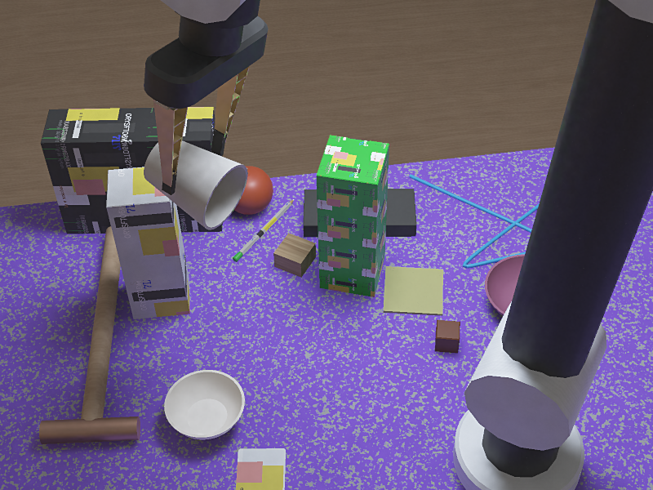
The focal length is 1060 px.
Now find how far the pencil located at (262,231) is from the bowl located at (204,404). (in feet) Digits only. 1
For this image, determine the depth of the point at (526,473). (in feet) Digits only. 4
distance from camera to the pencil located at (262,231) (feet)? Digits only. 5
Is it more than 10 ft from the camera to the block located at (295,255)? no
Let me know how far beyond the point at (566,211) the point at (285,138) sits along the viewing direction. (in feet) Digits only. 6
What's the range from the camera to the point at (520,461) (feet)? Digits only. 4
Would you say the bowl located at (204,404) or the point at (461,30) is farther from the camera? point at (461,30)
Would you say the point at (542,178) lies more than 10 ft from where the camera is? no
